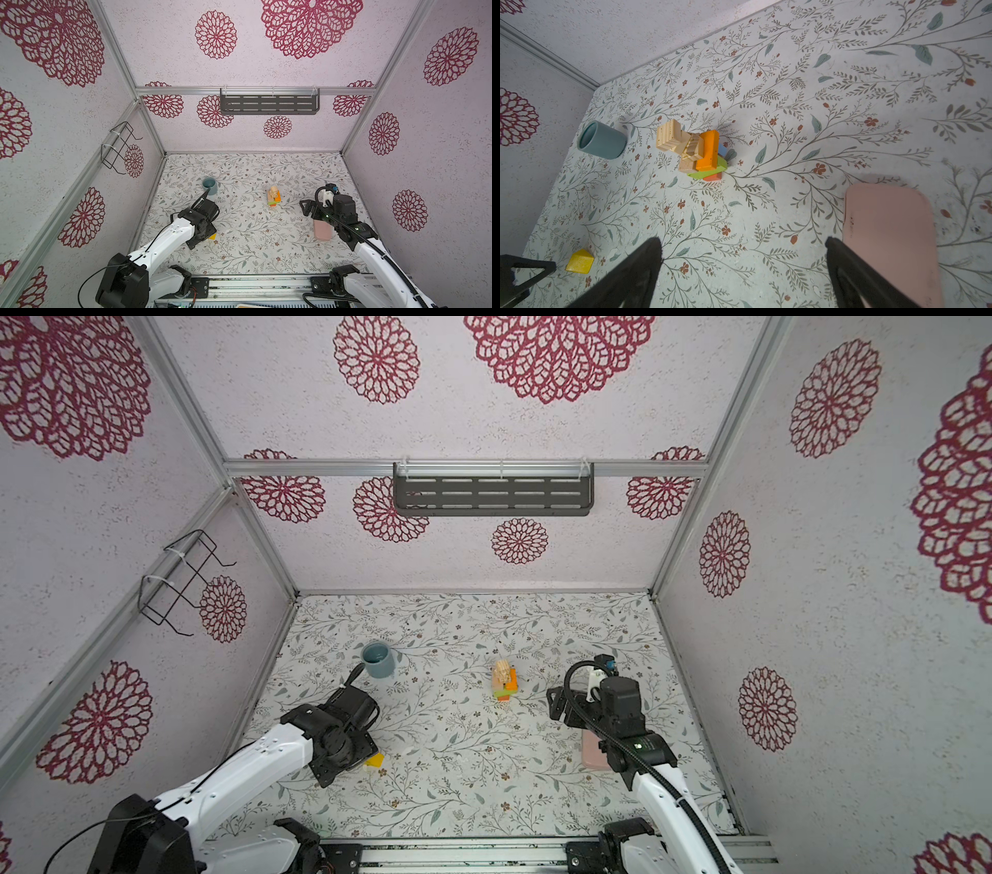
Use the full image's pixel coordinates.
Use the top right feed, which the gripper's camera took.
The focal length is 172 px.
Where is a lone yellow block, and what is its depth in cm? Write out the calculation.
Position in the image: (580, 261)
Edges: (571, 257), (590, 267)
Span in pixels = √((590 - 571)² + (267 - 257)²) = 21 px
Real span ≈ 4.3 cm
Depth = focal length · real span / span in pixels = 172 · 4.3 / 21 = 35.2 cm
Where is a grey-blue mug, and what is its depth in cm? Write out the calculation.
Position in the image: (601, 140)
Edges: (595, 155), (609, 126)
Span in pixels = √((609 - 595)² + (155 - 126)²) = 32 px
Real span ≈ 7.5 cm
Depth = focal length · real span / span in pixels = 172 · 7.5 / 32 = 40.3 cm
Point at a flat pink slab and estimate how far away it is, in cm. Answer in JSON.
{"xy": [891, 240], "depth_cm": 16.1}
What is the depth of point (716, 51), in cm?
44.1
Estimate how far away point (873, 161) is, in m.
0.217
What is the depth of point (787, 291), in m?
0.207
